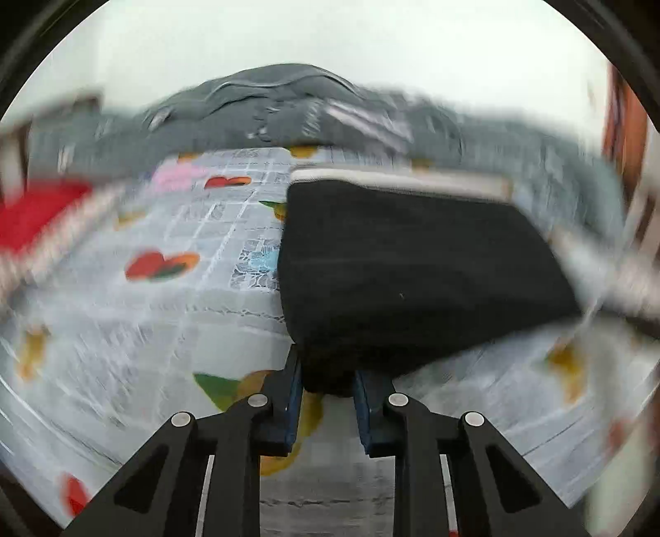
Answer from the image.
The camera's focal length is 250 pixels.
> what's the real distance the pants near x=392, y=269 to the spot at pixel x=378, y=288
About 2.5 centimeters apart.
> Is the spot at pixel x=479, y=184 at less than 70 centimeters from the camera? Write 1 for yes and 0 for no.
1
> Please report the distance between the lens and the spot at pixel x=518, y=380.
That's 13.9 centimeters.
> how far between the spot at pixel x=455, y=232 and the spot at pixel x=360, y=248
10.3 centimeters or so.
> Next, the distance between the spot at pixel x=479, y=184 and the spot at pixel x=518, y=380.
50.5 centimeters or so.
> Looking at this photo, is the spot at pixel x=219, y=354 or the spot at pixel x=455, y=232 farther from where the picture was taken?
The farther one is the spot at pixel x=455, y=232.
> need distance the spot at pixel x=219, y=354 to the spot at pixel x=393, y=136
Somewhere around 47.9 centimeters.
